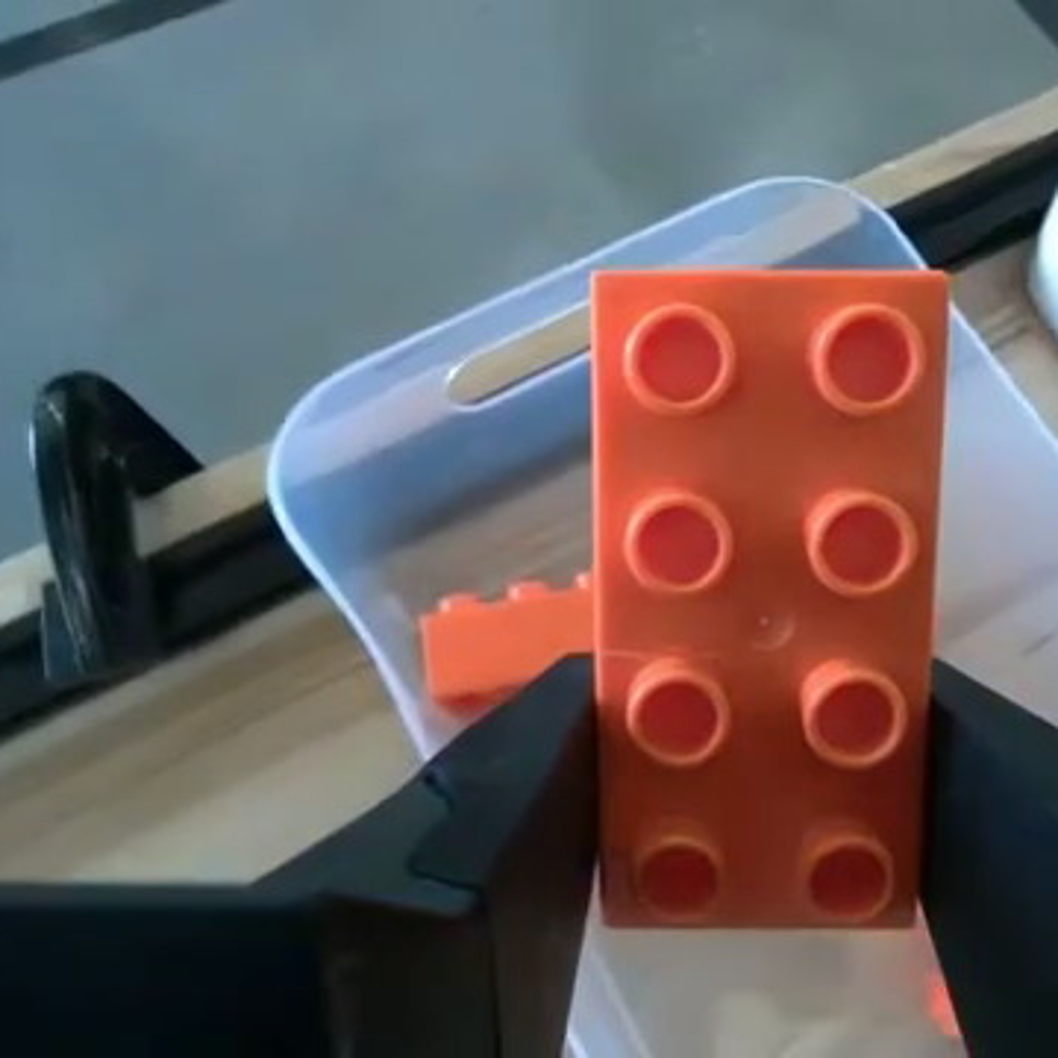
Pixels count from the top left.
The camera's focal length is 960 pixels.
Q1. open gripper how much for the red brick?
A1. 31 mm

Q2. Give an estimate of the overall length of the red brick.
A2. 61 mm

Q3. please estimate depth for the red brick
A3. 88 mm

